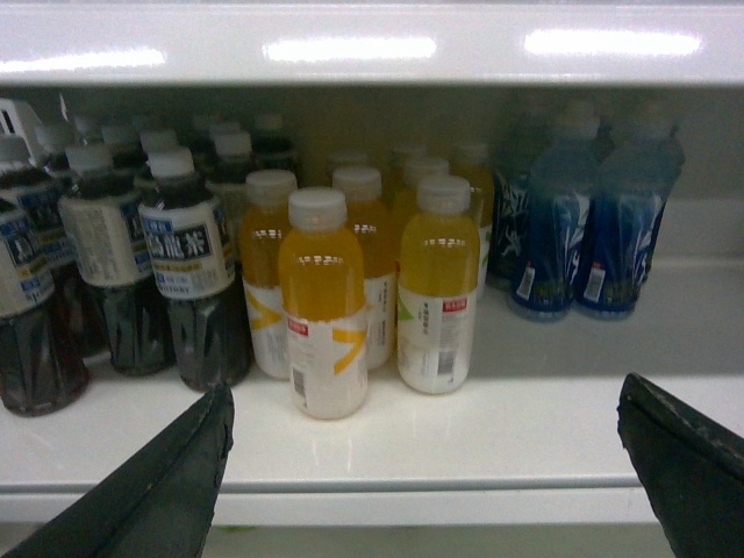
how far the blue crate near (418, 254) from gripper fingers not visible
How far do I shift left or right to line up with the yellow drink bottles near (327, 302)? 2.0 in to the left
